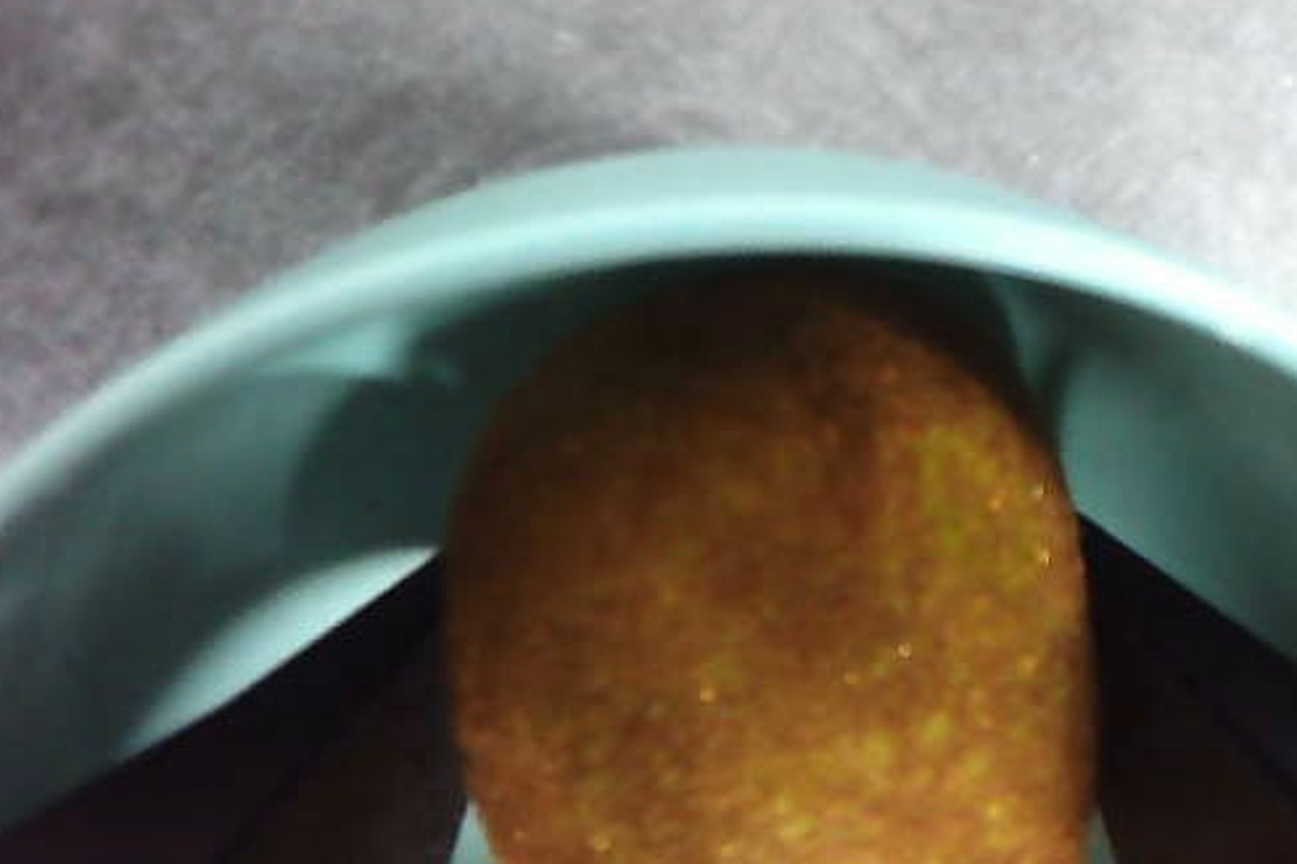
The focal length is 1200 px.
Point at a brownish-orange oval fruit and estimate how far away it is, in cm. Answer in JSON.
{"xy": [772, 646], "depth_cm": 8.6}
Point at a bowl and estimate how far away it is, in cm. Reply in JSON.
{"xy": [254, 479], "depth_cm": 10.3}
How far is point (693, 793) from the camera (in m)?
0.085
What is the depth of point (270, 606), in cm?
11.0
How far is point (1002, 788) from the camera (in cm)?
8.7
